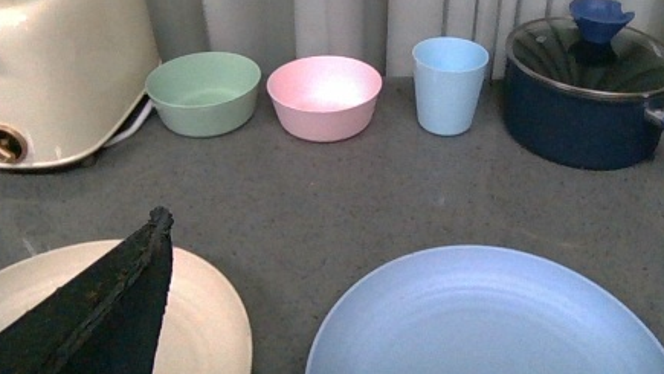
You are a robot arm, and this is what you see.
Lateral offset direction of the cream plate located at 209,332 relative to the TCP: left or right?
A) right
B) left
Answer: B
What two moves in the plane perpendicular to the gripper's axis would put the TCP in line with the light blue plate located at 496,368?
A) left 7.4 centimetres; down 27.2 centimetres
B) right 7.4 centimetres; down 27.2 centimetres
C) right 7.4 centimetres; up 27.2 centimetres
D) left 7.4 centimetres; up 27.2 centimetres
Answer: B
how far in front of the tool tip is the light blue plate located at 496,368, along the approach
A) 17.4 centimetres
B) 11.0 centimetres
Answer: A
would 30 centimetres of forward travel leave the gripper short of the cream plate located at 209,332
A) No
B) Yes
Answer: A
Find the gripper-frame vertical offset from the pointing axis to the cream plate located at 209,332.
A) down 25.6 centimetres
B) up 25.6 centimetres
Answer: A
